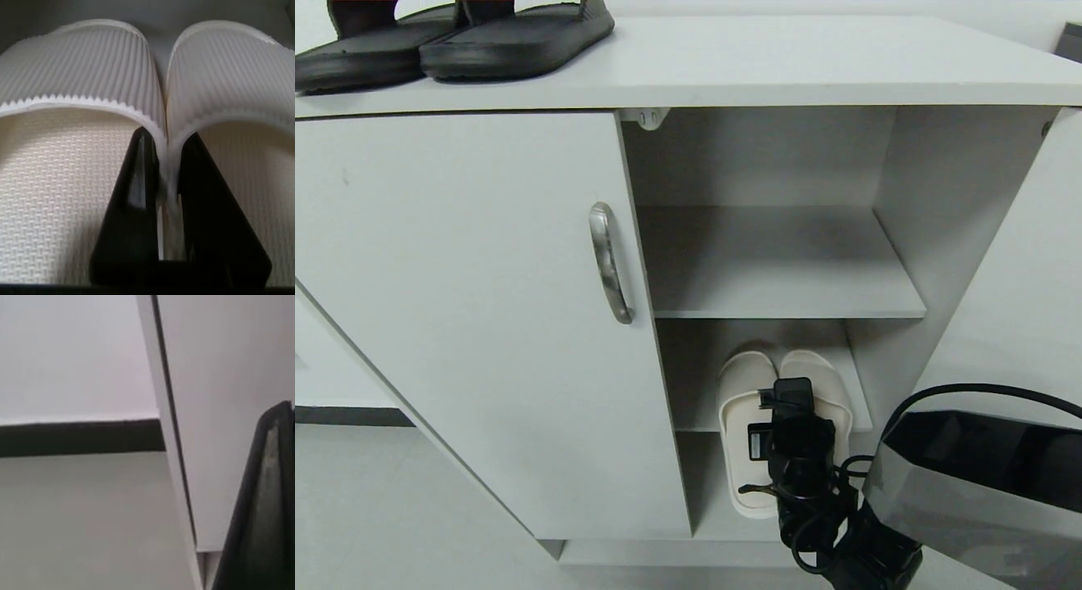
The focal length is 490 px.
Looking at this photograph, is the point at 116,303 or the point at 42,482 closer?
the point at 116,303

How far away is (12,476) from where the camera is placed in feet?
2.13

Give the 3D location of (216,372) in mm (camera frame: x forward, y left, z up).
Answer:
(271, -38, 39)

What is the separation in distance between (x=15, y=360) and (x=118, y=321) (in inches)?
4.95

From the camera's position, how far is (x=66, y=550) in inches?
22.92

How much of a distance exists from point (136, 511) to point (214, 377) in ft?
1.13

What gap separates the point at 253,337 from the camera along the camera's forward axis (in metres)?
0.25

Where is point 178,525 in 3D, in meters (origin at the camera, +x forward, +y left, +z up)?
(0.575, -0.036, -0.097)

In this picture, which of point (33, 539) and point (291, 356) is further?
point (33, 539)

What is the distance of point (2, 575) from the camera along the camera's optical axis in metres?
0.58

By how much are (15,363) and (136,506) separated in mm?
206

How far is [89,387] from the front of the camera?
1.896 feet

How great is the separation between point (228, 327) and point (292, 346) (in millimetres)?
37

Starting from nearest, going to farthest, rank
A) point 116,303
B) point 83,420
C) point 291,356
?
point 291,356 < point 116,303 < point 83,420

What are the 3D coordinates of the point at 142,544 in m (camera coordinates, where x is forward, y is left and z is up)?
(0.569, 0.005, -0.115)

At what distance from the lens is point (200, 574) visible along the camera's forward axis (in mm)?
447

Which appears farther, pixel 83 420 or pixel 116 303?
pixel 83 420

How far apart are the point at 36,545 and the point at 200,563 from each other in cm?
22.5

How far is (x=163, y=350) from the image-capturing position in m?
0.26

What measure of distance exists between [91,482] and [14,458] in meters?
0.11

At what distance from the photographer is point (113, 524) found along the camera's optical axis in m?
0.59

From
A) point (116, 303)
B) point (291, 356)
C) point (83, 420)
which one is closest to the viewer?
point (291, 356)

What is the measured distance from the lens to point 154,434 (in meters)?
0.61
